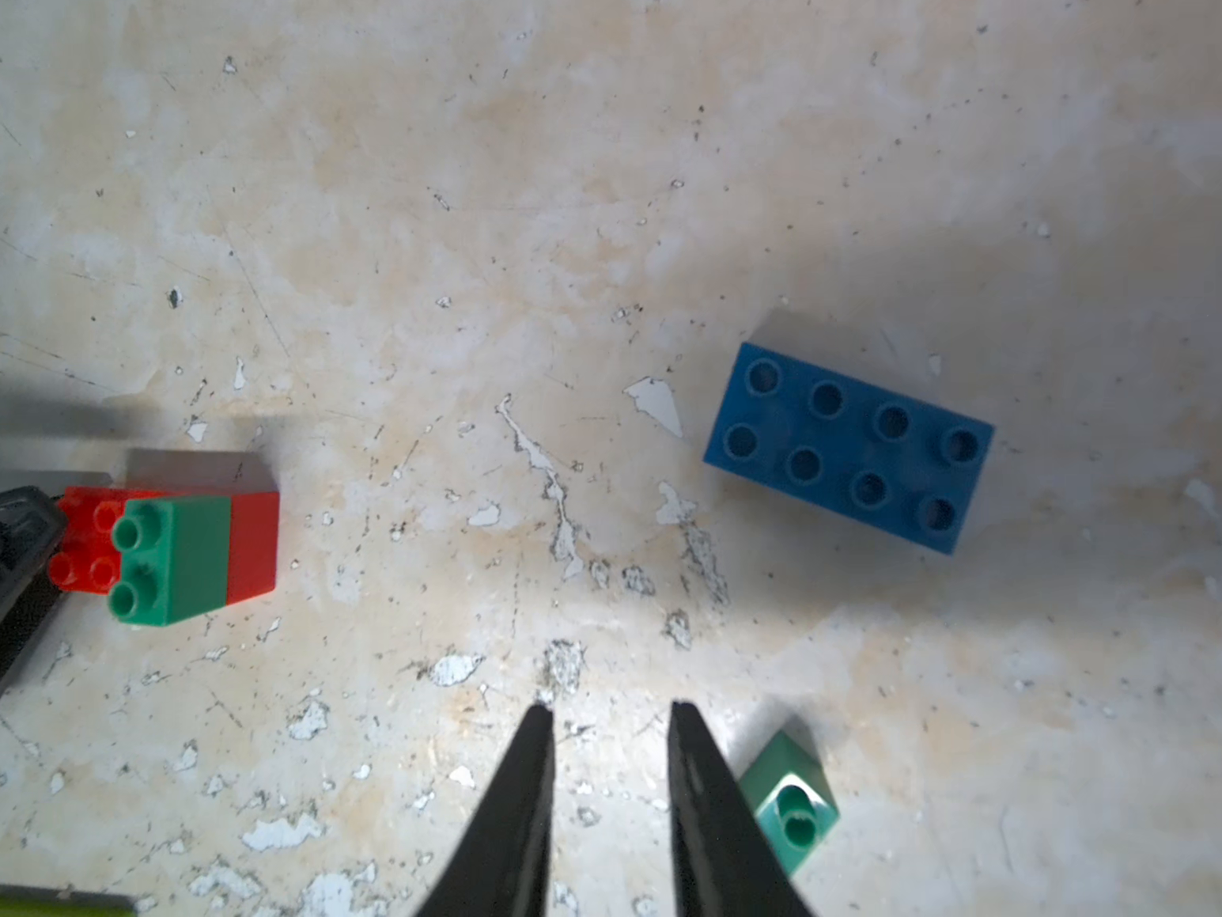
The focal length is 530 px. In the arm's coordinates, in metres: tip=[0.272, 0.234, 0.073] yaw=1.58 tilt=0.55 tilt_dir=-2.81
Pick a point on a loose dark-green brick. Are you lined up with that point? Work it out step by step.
Loose dark-green brick: at (791, 798)
Spot straight below the gripper: (638, 625)
Error right in the picture ≈ 0.040 m
Error up in the picture ≈ -0.032 m
Picture right, in the arm's axes = (cos(yaw), sin(yaw)) = (cos(1.58), sin(1.58)) = (-0.009, 1.000)
Picture up, in the arm's axes = (-sin(yaw), cos(yaw)) = (-1.000, -0.009)
Move = error right × picture right + error up × picture up = 0.040 × (-0.009, 1.000) + (-0.032) × (-1.000, -0.009) = (0.032, 0.040) m
Goal = tip + move = (0.272, 0.234) + (0.032, 0.040) = (0.304, 0.274) m
Distance to move = √(0.032² + 0.040²) = 0.051 m
Lined up (within 0.02 m)? 0.051 ≥ 0.02, so no
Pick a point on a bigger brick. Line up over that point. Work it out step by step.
Bigger brick: at (255, 542)
Spot straight below the gripper: (638, 625)
Error right in the picture ≈ -0.122 m
Error up in the picture ≈ 0.021 m
Picture right, in the arm's axes = (cos(yaw), sin(yaw)) = (cos(1.58), sin(1.58)) = (-0.009, 1.000)
Picture up, in the arm's axes = (-sin(yaw), cos(yaw)) = (-1.000, -0.009)
Move = error right × picture right + error up × picture up = -0.122 × (-0.009, 1.000) + 0.021 × (-1.000, -0.009) = (-0.020, -0.122) m
Goal = tip + move = (0.272, 0.234) + (-0.020, -0.122) = (0.252, 0.112) m
Distance to move = √((-0.020)² + (-0.122)²) = 0.124 m
Lined up before the move (within 0.02 m)? 0.124 ≥ 0.02, so no
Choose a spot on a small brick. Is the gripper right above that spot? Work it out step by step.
Small brick: at (174, 558)
Spot straight below the gripper: (638, 625)
Error right in the picture ≈ -0.122 m
Error up in the picture ≈ 0.020 m
Picture right, in the arm's axes = (cos(yaw), sin(yaw)) = (cos(1.58), sin(1.58)) = (-0.009, 1.000)
Picture up, in the arm's axes = (-sin(yaw), cos(yaw)) = (-1.000, -0.009)
Move = error right × picture right + error up × picture up = -0.122 × (-0.009, 1.000) + 0.020 × (-1.000, -0.009) = (-0.019, -0.122) m
Goal = tip + move = (0.272, 0.234) + (-0.019, -0.122) = (0.253, 0.112) m
Distance to move = √((-0.019)² + (-0.122)²) = 0.123 m
Lined up (within 0.02 m)? 0.123 ≥ 0.02, so no
